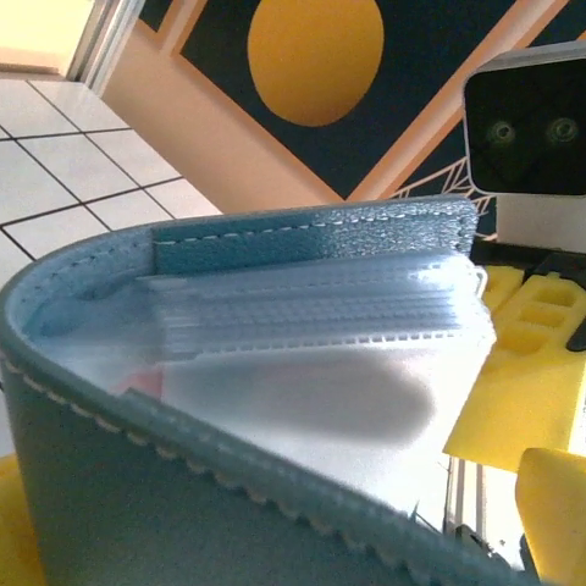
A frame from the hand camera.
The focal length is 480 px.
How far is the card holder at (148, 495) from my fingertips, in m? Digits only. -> 0.043
